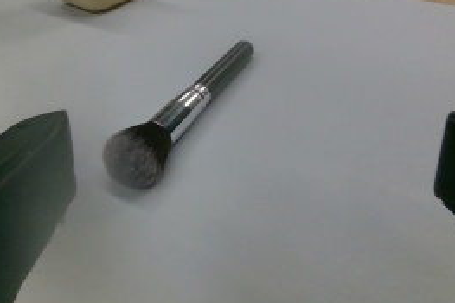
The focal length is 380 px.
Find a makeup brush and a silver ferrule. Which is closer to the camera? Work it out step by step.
Makeup brush: at (137, 149), depth ≈ 20.1 cm
Silver ferrule: at (182, 109), depth ≈ 24.0 cm
Compare the depths: 20.1 < 24.0
Closer: makeup brush
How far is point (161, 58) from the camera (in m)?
0.33
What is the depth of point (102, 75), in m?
0.31
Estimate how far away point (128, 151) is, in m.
0.20
